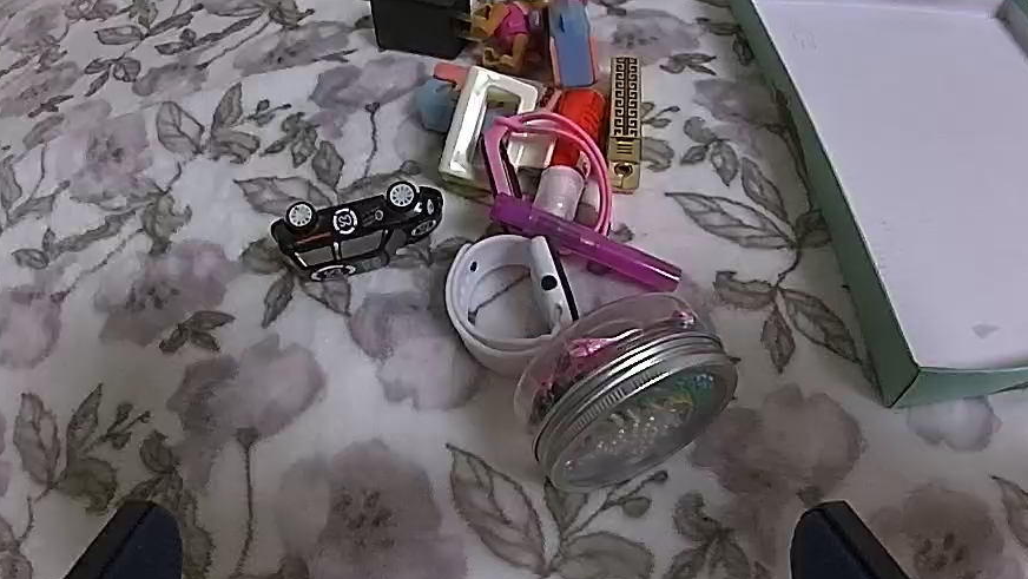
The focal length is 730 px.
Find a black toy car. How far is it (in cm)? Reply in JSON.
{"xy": [358, 228], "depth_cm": 29.3}
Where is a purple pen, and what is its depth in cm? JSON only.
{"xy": [586, 245], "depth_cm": 28.1}
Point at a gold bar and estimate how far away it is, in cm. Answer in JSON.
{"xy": [624, 122], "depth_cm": 32.5}
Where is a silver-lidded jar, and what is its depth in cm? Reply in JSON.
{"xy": [633, 405], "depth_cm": 20.8}
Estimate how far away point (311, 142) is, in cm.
36.9
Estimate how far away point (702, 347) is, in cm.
21.3
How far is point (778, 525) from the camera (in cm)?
22.8
